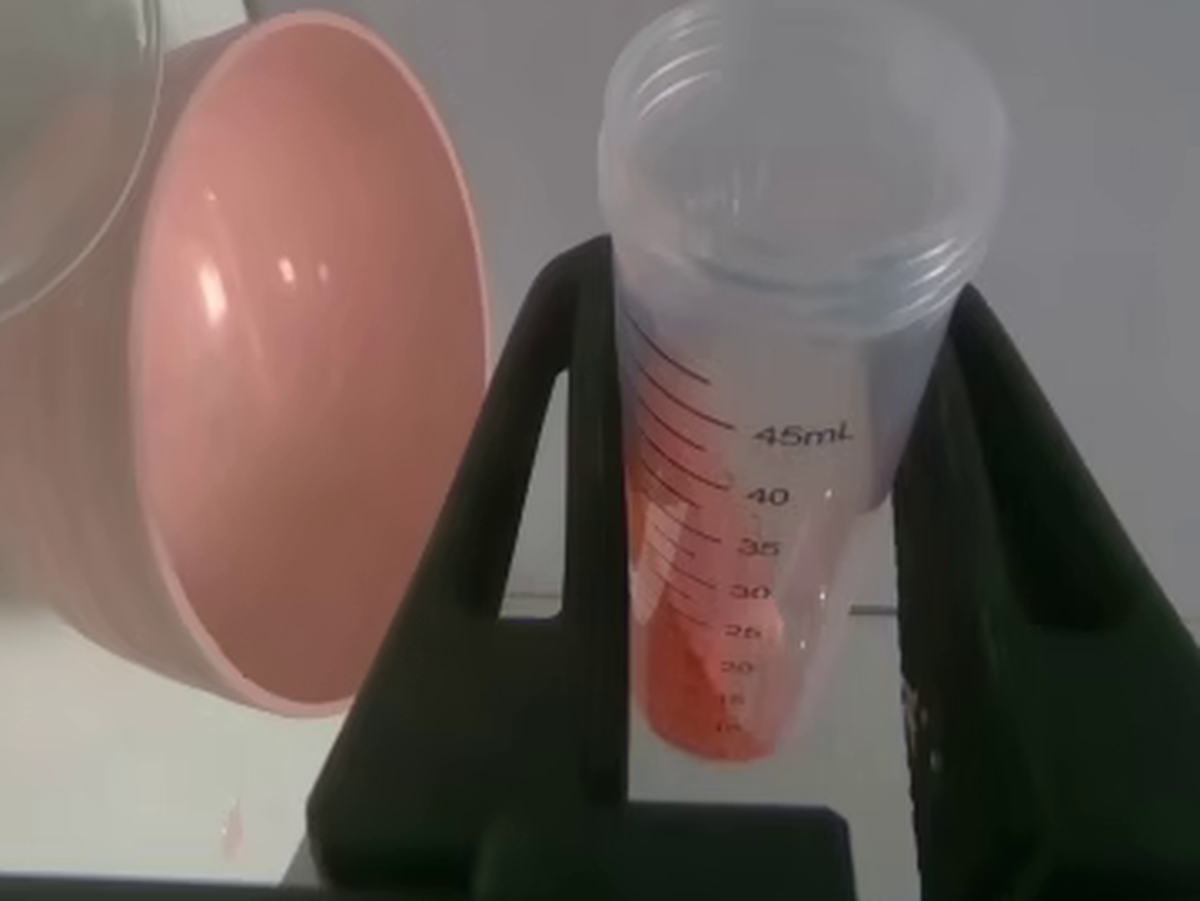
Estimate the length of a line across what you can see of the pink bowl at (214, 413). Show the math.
True span ≈ 13.9 cm
Edge pixels: (99, 640), (378, 36)
Span in the image = √((378 - 99)² + (640 - 36)²) = 665 px
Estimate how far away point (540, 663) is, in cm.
7.6
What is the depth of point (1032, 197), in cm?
31.9
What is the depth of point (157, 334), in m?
0.256
